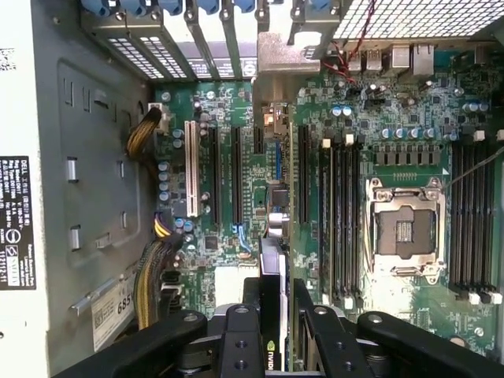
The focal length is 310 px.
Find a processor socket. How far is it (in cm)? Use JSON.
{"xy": [406, 216], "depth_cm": 28.8}
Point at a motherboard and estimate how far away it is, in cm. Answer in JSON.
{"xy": [390, 232], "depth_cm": 29.0}
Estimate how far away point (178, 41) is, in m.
0.20
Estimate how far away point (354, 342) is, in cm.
8.8
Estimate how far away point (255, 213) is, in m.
0.29
